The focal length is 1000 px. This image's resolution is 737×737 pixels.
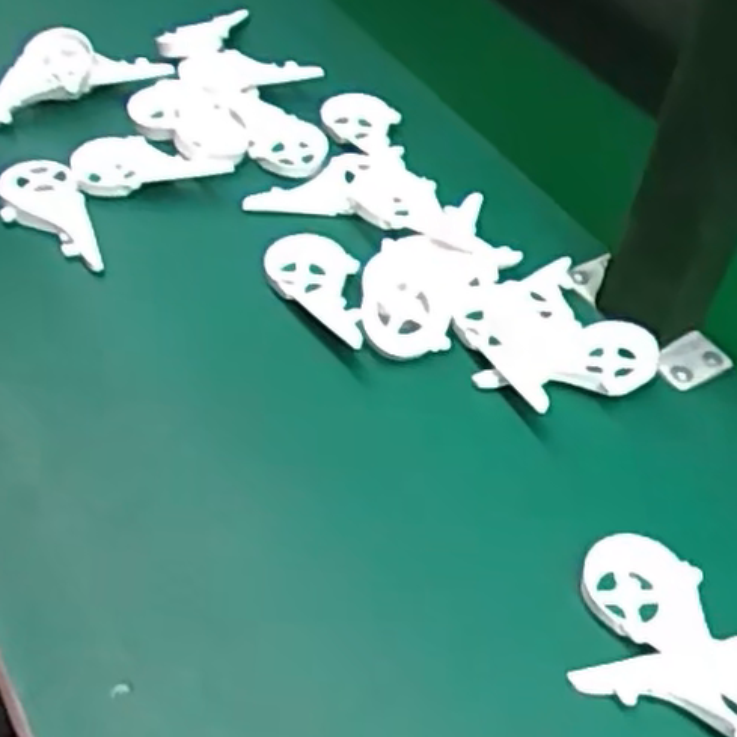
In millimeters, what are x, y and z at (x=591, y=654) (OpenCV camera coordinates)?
(93, 119, 423)

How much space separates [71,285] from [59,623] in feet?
0.650

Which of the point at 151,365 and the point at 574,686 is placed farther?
the point at 151,365

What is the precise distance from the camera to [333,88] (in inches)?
25.99

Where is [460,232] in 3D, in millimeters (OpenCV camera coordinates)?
(52, -77, 565)

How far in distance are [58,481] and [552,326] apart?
0.841 ft

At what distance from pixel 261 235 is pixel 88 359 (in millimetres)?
127

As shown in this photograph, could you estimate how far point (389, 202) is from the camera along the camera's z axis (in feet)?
1.915

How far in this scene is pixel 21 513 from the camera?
0.445 meters

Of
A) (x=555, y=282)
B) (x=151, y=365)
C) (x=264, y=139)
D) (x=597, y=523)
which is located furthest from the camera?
(x=264, y=139)

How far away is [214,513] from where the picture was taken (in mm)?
459

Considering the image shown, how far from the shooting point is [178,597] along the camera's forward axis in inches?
16.95

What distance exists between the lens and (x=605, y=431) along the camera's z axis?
0.501 meters

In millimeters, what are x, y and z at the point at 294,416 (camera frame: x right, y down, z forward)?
(-36, 24, 496)

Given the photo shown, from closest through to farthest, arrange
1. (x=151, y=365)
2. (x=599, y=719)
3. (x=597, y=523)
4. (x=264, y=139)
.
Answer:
(x=599, y=719) → (x=597, y=523) → (x=151, y=365) → (x=264, y=139)

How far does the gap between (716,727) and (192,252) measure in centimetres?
35.2

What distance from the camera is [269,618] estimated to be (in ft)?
1.410

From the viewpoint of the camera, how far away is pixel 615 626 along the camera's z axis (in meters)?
0.430

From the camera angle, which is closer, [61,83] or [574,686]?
[574,686]

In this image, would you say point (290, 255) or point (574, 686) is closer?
point (574, 686)

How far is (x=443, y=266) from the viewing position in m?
0.553

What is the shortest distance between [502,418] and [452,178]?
168 mm

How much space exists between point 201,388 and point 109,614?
0.126 metres
